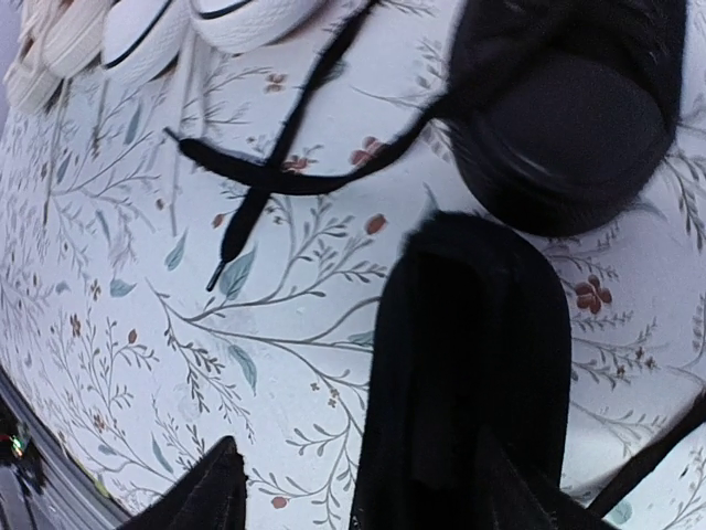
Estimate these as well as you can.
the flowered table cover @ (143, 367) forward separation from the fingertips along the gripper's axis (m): 0.09
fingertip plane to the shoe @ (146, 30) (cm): 14
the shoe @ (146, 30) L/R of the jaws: left
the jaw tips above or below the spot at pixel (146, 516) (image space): above
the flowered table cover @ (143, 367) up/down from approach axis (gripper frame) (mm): down 56
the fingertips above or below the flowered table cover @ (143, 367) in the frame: below
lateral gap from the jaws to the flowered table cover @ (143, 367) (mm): left 131
